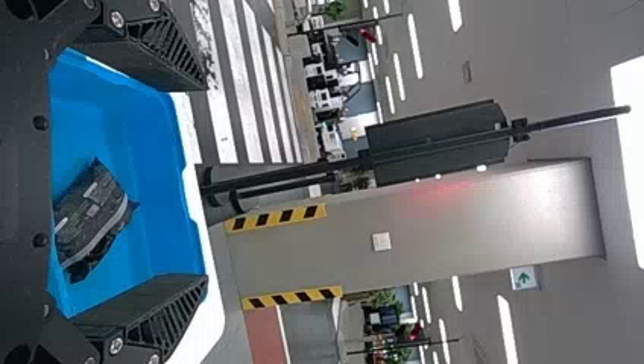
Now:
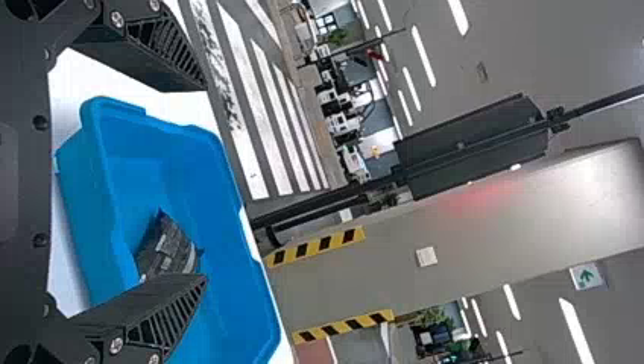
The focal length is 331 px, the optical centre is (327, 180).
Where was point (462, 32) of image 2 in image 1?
[454, 28]
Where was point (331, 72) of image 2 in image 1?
[322, 45]
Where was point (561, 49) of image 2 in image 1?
[541, 62]
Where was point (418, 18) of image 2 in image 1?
[415, 8]
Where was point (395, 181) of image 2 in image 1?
[360, 165]
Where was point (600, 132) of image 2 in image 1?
[561, 148]
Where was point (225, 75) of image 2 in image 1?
[208, 30]
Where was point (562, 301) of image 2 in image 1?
[500, 298]
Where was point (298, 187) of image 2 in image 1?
[270, 157]
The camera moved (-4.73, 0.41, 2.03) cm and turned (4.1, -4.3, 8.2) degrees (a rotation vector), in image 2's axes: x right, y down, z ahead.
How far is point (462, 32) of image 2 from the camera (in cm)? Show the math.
Match in image 1: (454, 28)
Lens distortion: small
Without the rotation = (454, 28) rotated by (-4.1, 4.3, -8.2) degrees = (457, 34)
Shift in x = 457 - 462 = -5 px, too small to triangulate
Estimated depth ≈ 437.9 cm
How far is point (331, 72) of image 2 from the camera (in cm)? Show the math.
Match in image 1: (322, 45)
Lens distortion: small
Without the rotation = (322, 45) rotated by (-4.1, 4.3, -8.2) degrees = (330, 72)
Shift in x = 330 - 331 = -1 px, too small to triangulate
Estimated depth ≈ 933.1 cm
